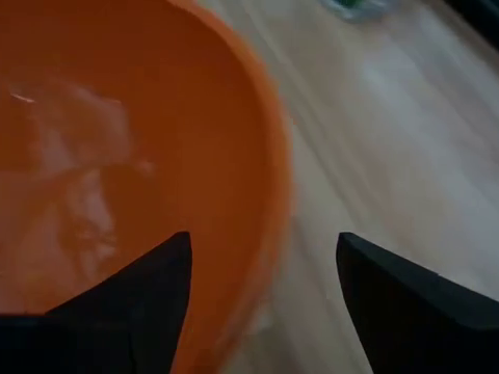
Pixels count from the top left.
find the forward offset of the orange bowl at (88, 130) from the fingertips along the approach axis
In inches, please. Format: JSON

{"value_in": 4.9}

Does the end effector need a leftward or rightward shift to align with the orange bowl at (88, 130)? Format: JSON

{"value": "left"}

